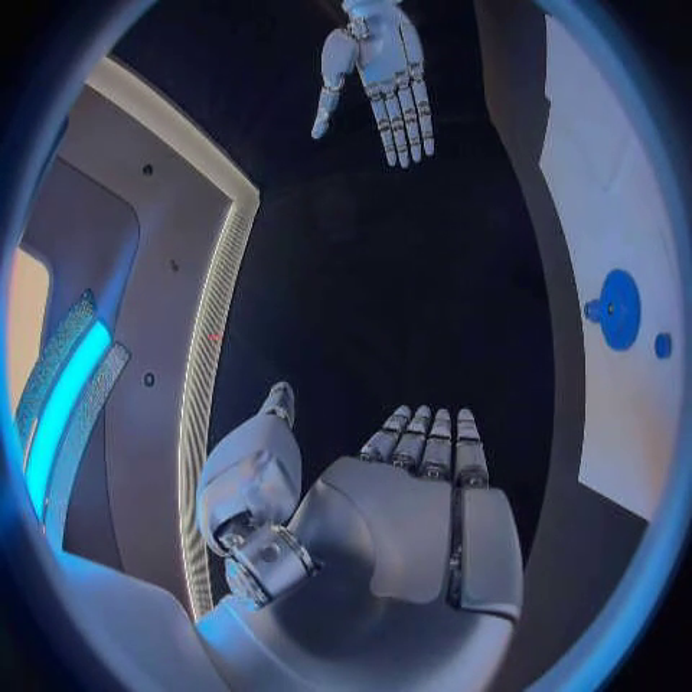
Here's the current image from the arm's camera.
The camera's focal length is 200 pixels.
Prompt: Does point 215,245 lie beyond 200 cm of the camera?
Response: No.

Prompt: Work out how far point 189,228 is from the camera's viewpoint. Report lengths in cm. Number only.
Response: 100.2

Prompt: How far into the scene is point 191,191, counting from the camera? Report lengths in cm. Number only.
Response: 93.7

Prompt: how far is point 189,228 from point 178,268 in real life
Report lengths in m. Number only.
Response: 0.241

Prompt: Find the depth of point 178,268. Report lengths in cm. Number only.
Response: 99.6

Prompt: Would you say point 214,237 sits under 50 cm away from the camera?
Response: No.

